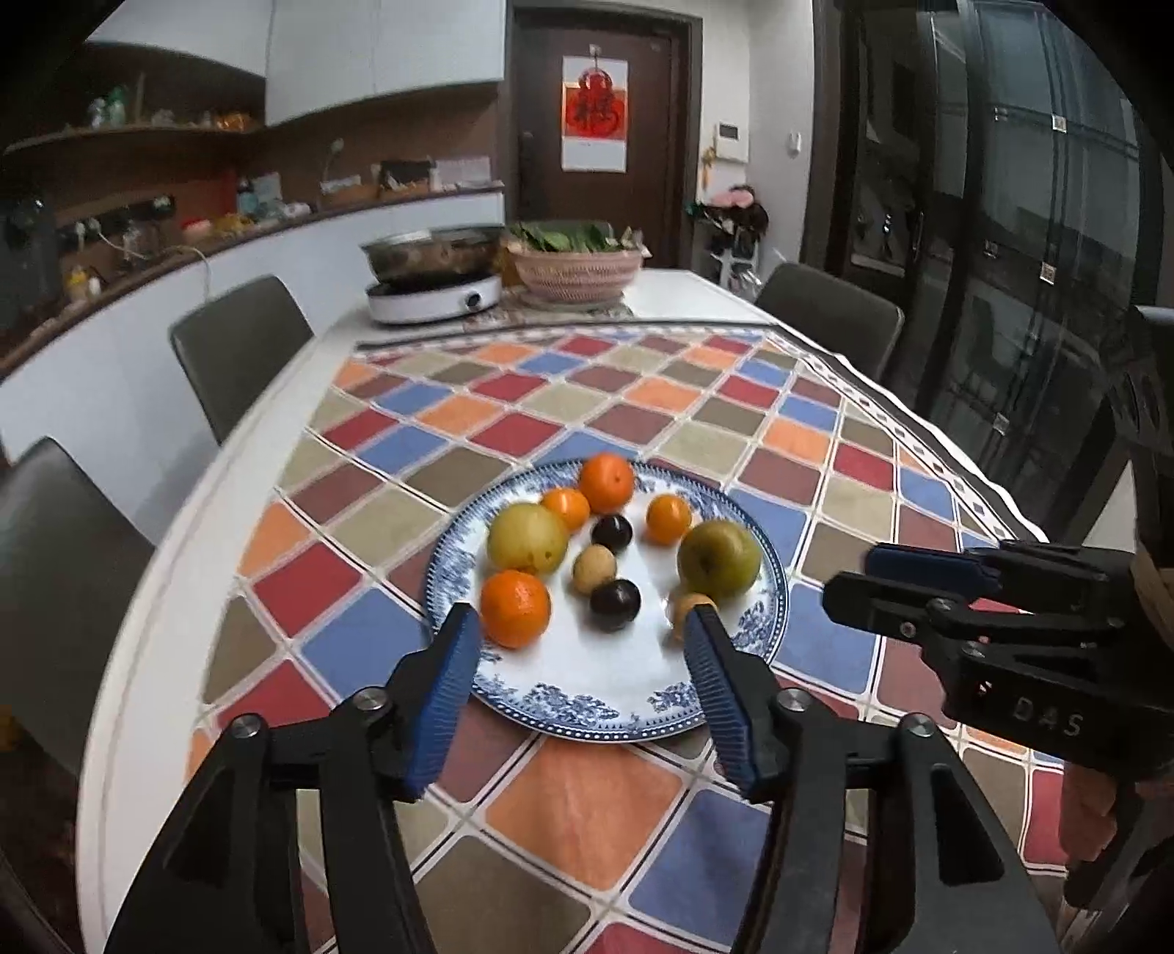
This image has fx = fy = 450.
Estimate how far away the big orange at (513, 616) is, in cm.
23.4
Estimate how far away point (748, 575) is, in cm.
23.4
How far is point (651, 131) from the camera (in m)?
1.740
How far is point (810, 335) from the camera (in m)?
0.721
